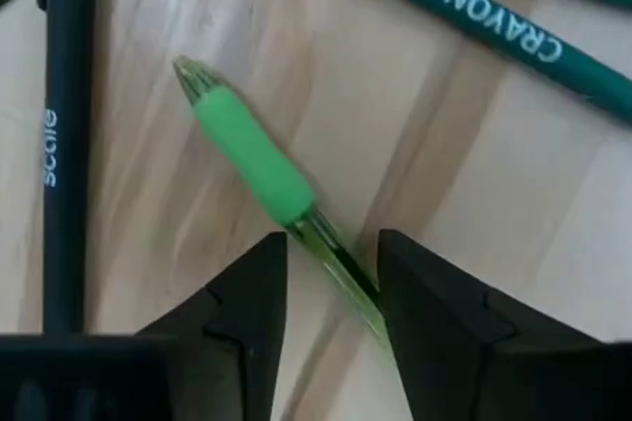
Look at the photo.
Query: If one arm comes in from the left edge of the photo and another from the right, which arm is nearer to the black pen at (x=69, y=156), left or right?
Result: left
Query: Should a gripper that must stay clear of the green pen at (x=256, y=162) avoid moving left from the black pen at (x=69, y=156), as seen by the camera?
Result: no
